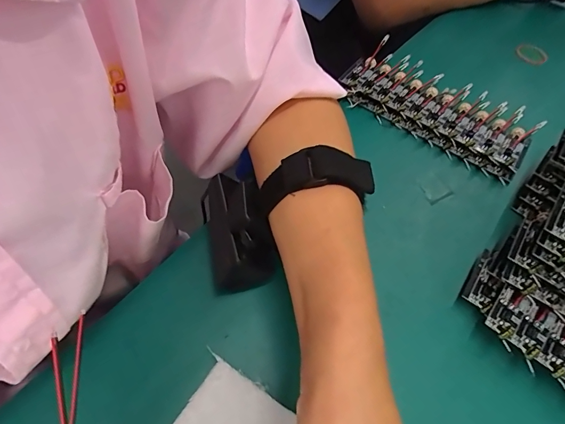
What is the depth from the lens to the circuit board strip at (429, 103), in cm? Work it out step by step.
Opposite edges: (353, 63), (525, 152)
Physical size across the line of sight ≈ 17.1 cm
Size in pixels = √((525 - 353)² + (152 - 63)²) = 194 px
Focal length ≈ 380 px
Distance from the camera = focal length · physical size / size in pixels = 380 · 17.1 / 194 = 33.5 cm
